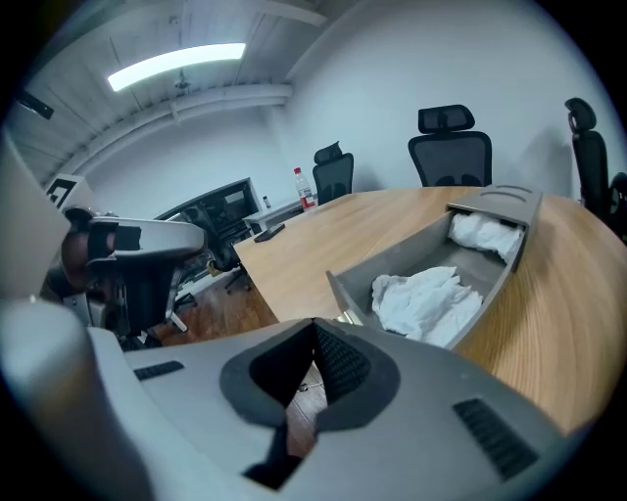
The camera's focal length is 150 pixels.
Who's closer to the camera, the spot at pixel (304, 154) or the spot at pixel (370, 141)?
A. the spot at pixel (304, 154)
B. the spot at pixel (370, 141)

B.

Depth reading at the spot at pixel (266, 217)? No need to be exact.

5 feet

Which is closer: the spot at pixel (301, 152), the spot at pixel (312, 270)?
A. the spot at pixel (301, 152)
B. the spot at pixel (312, 270)

B.

Would you say the spot at pixel (205, 258) sits under 10 feet away from the camera?
A. No
B. Yes

B.

Please give distance of the spot at pixel (304, 154) from the spot at pixel (370, 141).
A. 1 foot
B. 2 feet
C. 4 feet

C.

Range to the spot at pixel (224, 189)?
A. 14 feet
B. 7 feet
C. 27 feet

B.

